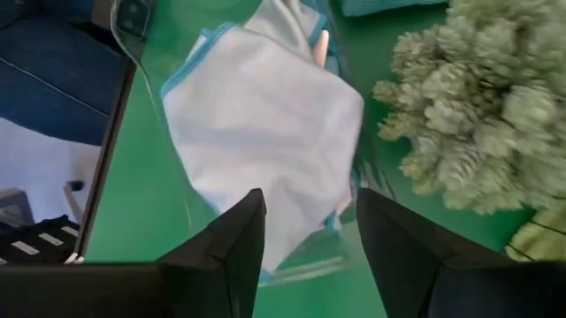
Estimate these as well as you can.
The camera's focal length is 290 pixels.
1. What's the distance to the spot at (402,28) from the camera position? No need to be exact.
27cm
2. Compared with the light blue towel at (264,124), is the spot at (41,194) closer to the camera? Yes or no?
No
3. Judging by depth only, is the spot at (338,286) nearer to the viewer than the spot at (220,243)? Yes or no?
No
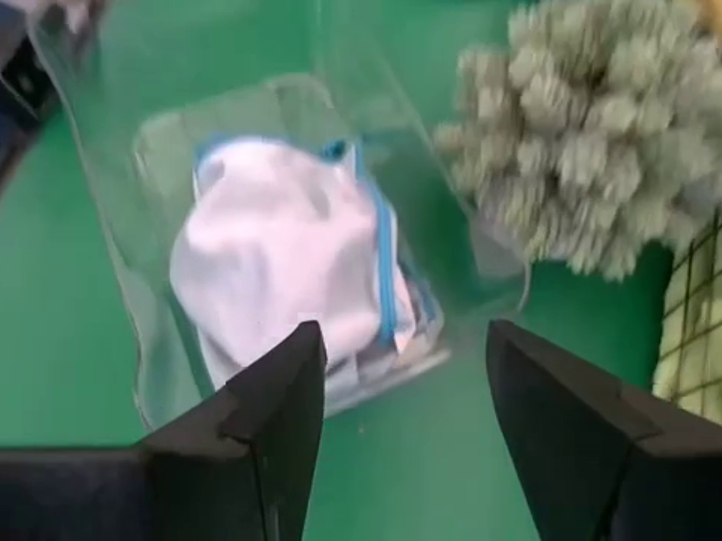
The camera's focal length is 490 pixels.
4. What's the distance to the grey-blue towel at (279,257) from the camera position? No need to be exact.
23cm
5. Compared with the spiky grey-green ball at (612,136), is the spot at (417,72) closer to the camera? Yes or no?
No
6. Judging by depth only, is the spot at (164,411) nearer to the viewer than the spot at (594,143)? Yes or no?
No
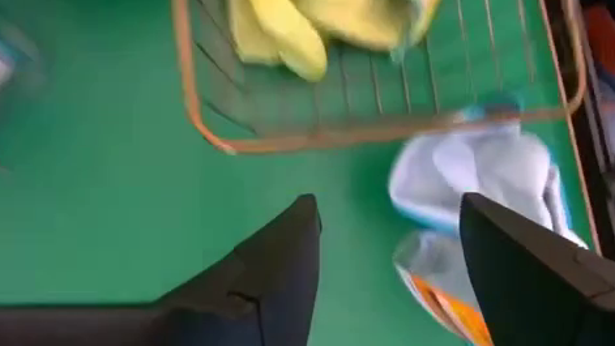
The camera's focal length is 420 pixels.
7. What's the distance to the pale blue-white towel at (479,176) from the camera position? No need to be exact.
26cm
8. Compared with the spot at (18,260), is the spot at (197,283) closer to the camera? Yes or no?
Yes
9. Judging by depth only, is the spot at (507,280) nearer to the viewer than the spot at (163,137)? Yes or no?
Yes
